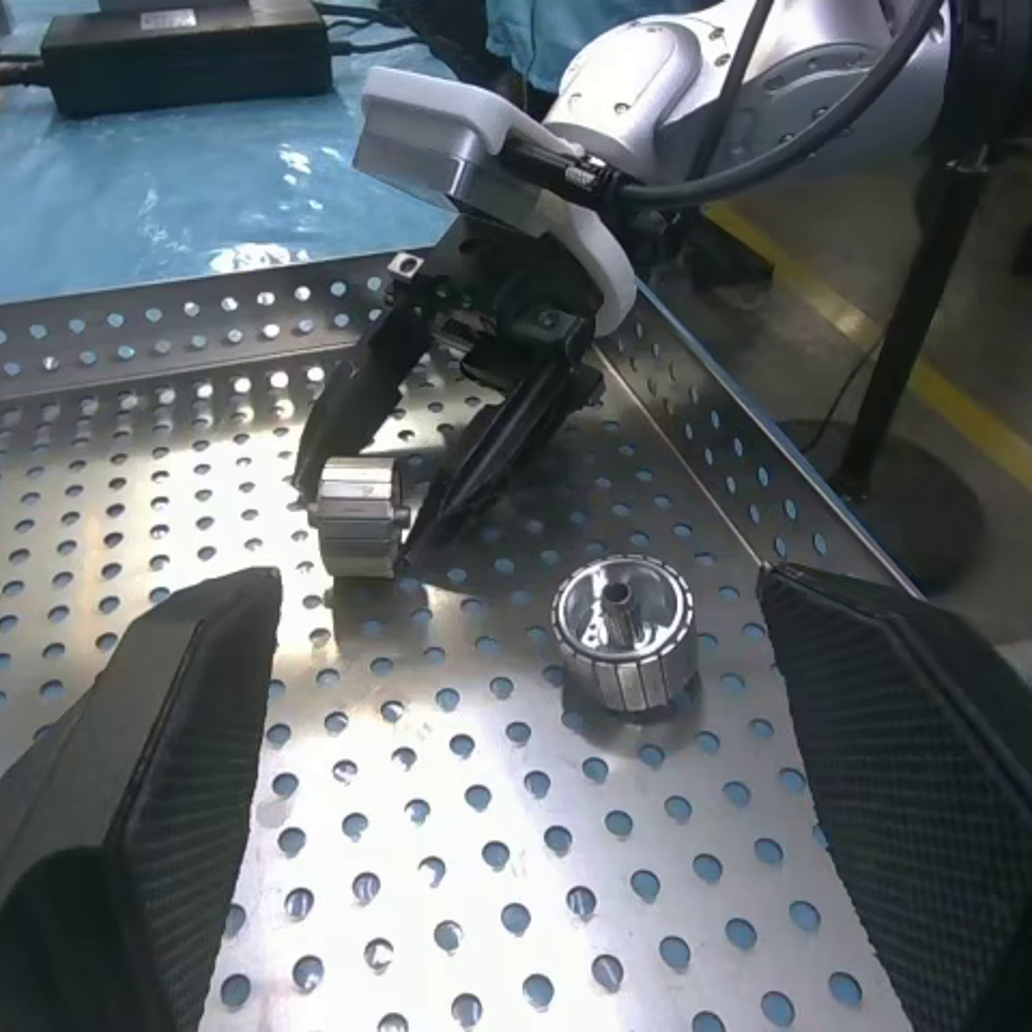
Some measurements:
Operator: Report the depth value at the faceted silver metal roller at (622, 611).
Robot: 20.6 cm
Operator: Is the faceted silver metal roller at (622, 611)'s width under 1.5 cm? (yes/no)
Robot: no
